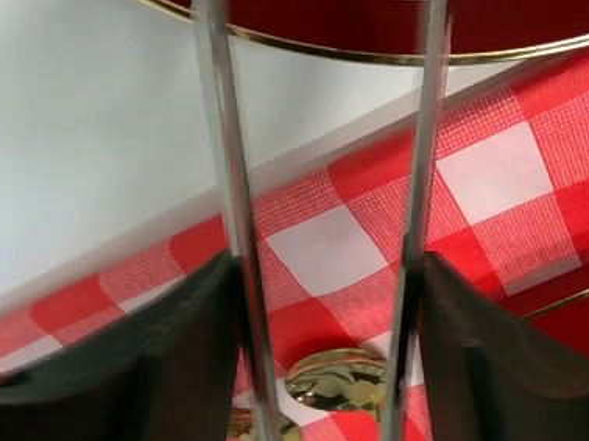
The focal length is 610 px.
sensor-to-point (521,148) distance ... 6.7 in
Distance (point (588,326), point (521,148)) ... 3.3 in
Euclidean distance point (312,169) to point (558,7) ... 3.3 in
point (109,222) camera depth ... 8.0 in
